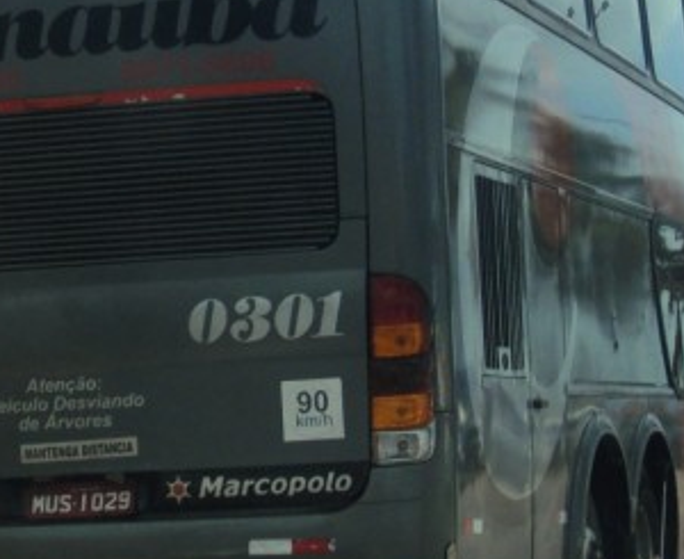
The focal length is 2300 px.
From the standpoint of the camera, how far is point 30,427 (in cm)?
881

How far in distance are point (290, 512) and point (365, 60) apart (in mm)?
1690

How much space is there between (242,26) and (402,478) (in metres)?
1.78

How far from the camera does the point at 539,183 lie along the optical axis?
33.1ft

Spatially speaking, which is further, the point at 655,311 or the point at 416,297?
the point at 655,311

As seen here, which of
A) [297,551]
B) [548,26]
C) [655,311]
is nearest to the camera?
[297,551]

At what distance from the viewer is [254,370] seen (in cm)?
860

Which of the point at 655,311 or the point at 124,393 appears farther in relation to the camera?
the point at 655,311

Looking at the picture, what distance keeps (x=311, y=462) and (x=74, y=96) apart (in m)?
1.65

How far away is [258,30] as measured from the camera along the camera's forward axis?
8595 mm

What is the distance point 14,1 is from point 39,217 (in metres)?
0.84

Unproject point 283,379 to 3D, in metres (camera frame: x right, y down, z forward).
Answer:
(-0.21, 0.37, 8.56)

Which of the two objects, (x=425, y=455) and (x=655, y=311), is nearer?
(x=425, y=455)

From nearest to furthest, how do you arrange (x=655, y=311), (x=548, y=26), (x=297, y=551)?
(x=297, y=551) → (x=548, y=26) → (x=655, y=311)

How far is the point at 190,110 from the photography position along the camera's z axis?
865cm

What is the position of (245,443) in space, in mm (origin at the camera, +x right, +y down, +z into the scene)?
(-359, 609, 8595)

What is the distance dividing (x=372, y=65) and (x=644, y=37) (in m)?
4.51

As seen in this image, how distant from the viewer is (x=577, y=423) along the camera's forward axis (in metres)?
10.5

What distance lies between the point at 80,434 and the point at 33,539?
1.40ft

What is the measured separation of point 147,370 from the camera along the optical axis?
343 inches

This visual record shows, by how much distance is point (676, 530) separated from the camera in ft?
40.4

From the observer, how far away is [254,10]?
8615 mm

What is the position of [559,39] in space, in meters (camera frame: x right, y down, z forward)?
(1.02, -1.12, 10.68)
